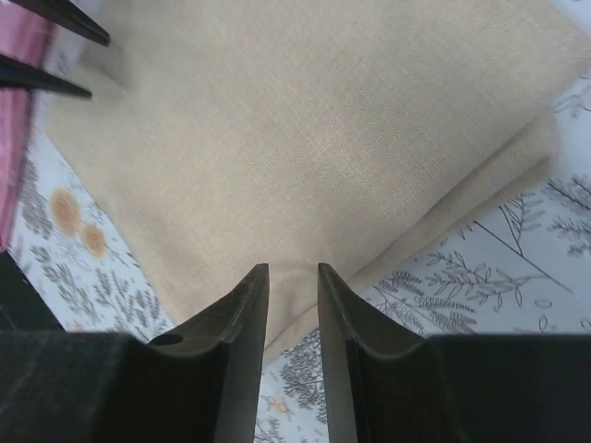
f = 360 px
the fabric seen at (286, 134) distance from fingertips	9.1 centimeters.
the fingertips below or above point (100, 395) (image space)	Above.
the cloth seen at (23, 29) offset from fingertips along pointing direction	19.5 centimeters.
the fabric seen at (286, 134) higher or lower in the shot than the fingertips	Higher.
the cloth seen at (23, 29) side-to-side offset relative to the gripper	Left 19.7 centimeters.
